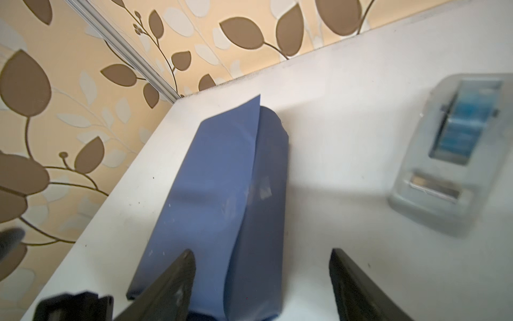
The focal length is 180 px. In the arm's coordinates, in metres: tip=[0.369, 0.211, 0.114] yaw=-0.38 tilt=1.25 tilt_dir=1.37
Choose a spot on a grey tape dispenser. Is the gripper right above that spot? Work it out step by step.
Grey tape dispenser: pixel (449, 155)
Where the gripper would land: (314, 287)
Offset right in the picture: about 0.128 m
Offset up in the picture: about 0.064 m
Picture right, in the arm's axes = (cos(yaw), sin(yaw)) = (cos(-0.38), sin(-0.38)) = (0.929, -0.371)
Picture up, in the arm's axes = (-sin(yaw), cos(yaw)) = (0.371, 0.929)
Move = offset right * picture right + offset up * picture up = 0.128 * (0.929, -0.371) + 0.064 * (0.371, 0.929) = (0.143, 0.012) m
Goal = tip + move = (0.369, 0.211) + (0.143, 0.012) = (0.512, 0.223) m
Length of the move = sqrt(0.143^2 + 0.012^2) = 0.144 m
Lined up (within 0.02 m)? 0.144 >= 0.02, so no
